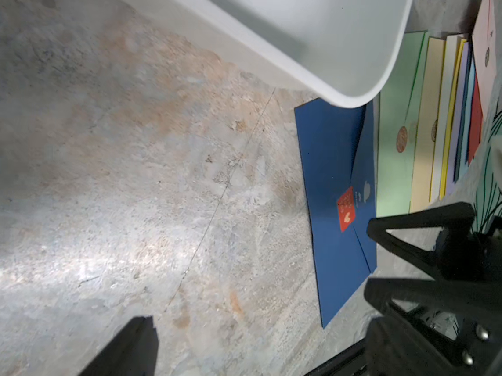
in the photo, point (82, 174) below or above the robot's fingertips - above
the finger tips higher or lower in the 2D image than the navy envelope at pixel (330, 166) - lower
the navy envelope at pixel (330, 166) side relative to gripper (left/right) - right
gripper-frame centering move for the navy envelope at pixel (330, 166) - 6.3 centimetres right, 3.6 centimetres down
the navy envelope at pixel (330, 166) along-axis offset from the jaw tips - 17.3 centimetres
